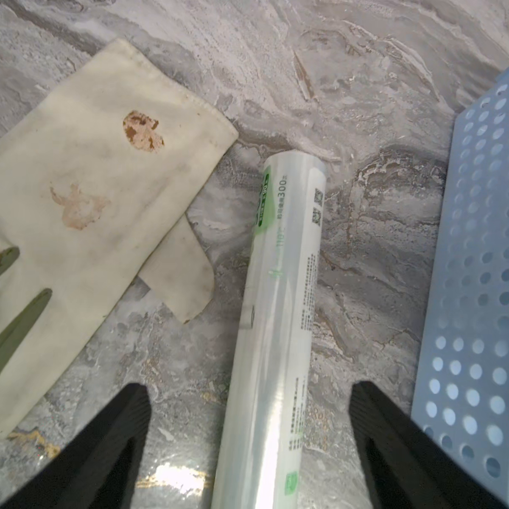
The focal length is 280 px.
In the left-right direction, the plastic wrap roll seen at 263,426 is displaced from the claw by 0.3 inches right.
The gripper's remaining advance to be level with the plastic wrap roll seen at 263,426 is 1.4 inches.
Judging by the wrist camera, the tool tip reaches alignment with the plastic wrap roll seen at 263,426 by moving down.
